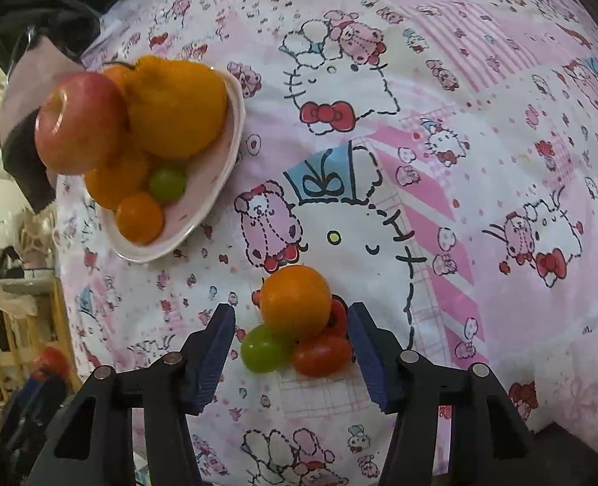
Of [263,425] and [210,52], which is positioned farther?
[210,52]

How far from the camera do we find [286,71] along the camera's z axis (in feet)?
0.60

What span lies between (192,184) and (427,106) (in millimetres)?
197

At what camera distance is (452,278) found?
0.13 metres

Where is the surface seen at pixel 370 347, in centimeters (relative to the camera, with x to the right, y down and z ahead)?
(2.5, 3.7, 8.2)

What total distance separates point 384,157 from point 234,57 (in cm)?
18.4

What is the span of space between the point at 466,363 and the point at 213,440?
0.21 m

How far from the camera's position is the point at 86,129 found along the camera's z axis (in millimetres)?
108

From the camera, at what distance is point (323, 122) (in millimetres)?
169

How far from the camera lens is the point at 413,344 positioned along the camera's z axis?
13.3 cm

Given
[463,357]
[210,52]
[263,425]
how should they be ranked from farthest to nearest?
[210,52]
[263,425]
[463,357]

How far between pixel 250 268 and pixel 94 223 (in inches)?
9.91

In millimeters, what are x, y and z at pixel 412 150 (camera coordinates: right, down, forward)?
(71, -58, 140)

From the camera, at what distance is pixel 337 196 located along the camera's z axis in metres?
0.16

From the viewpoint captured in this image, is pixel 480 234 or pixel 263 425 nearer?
pixel 480 234

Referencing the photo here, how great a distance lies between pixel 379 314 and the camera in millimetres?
143

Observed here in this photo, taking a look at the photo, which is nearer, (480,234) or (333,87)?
(480,234)

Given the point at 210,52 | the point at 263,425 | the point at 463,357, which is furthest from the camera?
the point at 210,52

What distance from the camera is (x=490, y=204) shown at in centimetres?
11.9

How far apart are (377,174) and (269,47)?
16.9 centimetres

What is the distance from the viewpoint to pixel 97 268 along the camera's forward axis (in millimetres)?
235

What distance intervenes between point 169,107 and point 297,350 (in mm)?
180

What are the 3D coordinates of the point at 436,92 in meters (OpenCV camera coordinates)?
(0.098, -0.106, 0.136)
